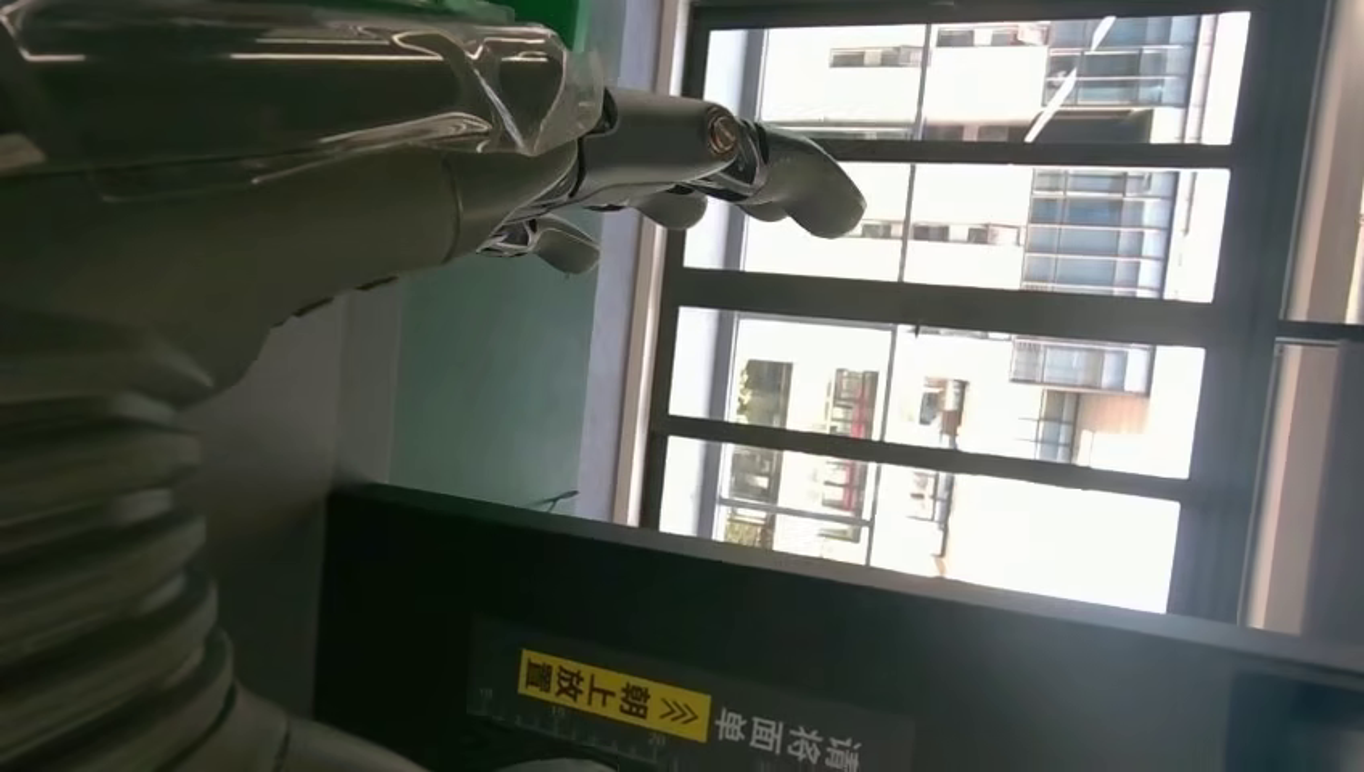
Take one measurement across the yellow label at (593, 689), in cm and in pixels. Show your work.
Real size ≈ 9.1 cm
Edge pixels: (520, 671), (708, 719)
Size in the image = √((708 - 520)² + (719 - 671)²) = 194 px
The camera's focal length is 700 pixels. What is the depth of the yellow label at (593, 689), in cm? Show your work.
Depth = focal length × real size / size in the image = 700 × 9.1 / 194 = 32.8 cm
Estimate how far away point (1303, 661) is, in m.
0.232
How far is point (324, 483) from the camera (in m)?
0.355
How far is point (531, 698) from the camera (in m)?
0.320
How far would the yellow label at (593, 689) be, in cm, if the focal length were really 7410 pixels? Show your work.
Depth = focal length × real size / size in the image = 7410 × 9.1 / 194 = 347.6 cm
